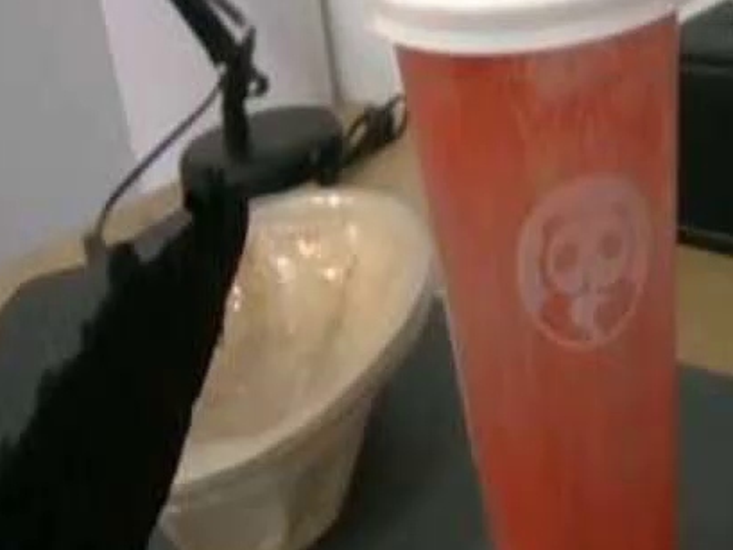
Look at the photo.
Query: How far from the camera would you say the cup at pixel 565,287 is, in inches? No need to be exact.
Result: 9
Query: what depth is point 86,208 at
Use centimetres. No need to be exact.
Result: 124
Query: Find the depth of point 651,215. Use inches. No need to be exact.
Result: 9
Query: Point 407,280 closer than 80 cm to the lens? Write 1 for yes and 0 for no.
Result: 1
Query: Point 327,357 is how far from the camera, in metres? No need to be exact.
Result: 0.46
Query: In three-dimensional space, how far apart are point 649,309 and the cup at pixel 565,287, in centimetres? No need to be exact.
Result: 3
